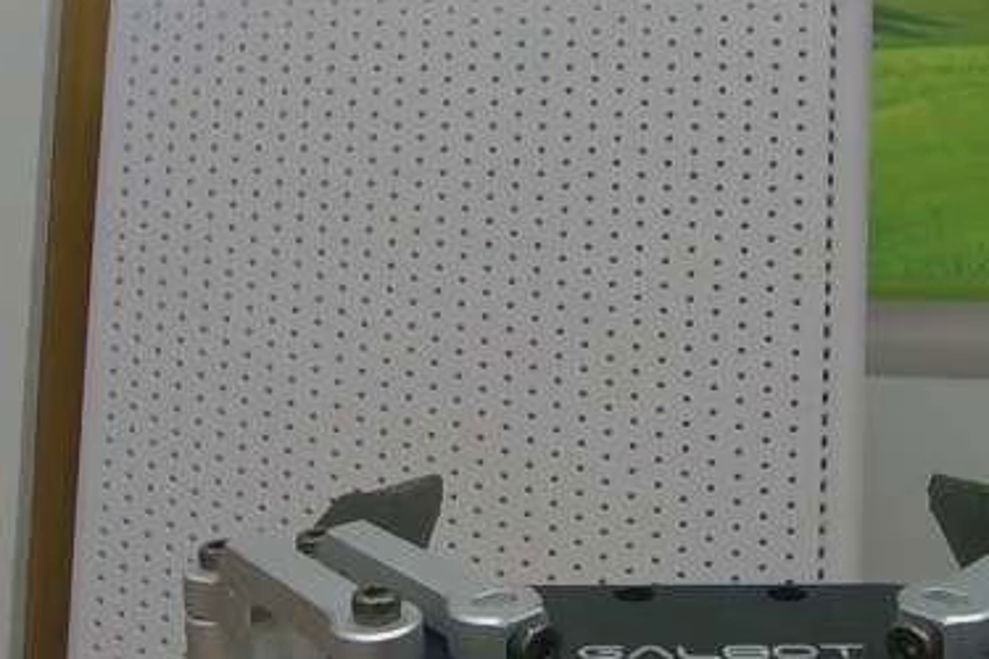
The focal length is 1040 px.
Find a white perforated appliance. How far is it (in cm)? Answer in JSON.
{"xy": [481, 183], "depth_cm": 69.5}
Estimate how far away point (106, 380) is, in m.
0.733
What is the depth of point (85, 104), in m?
0.810
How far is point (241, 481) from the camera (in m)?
0.711
